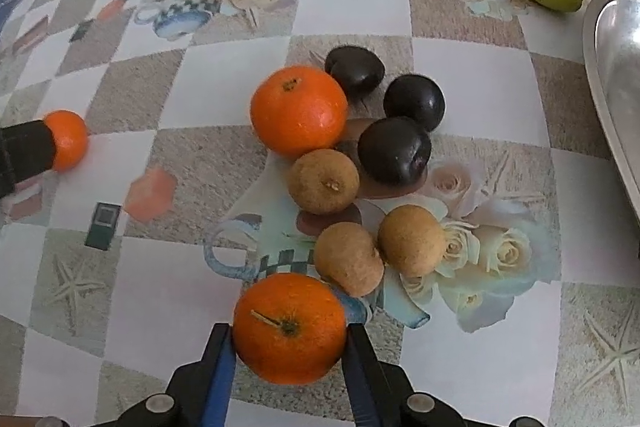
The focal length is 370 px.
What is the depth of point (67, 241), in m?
0.181
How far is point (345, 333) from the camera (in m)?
0.112
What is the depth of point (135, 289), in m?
0.162
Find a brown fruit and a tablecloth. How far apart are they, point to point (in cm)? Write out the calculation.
Brown fruit: at (348, 258), depth ≈ 12.2 cm
Tablecloth: at (468, 78), depth ≈ 15.2 cm
Difference in the image plane ≈ 10.8 cm
Depth difference = 15.2 - 12.2 = 3.0 cm
Straight-line distance = √(difference in the image plane² + depth difference²) = √(10.8² + 3.0²) = 11.2 cm
